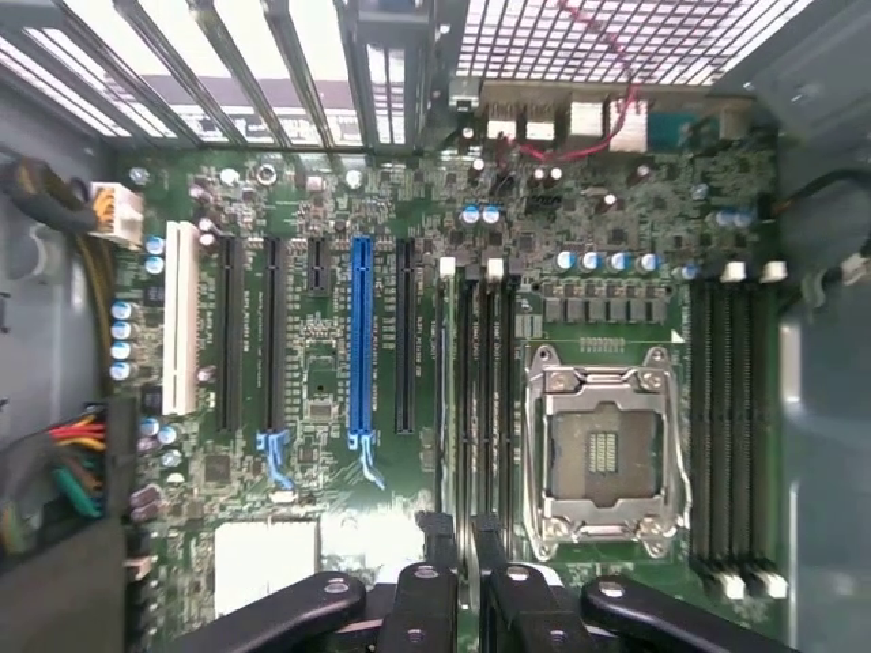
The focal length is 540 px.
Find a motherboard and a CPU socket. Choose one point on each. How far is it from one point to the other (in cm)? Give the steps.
Motherboard: pixel (368, 346), depth ≈ 25.0 cm
CPU socket: pixel (606, 479), depth ≈ 25.7 cm
Offset across the image ≈ 13.1 cm
Depth offset = 25.7 - 25.0 = 0.7 cm
Straight-line distance = sqrt(offset across the image^2 + depth offset^2) = sqrt(13.1^2 + 0.7^2) = 13.1 cm
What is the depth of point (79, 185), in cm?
23.2
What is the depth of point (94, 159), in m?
0.242
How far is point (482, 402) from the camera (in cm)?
25.6
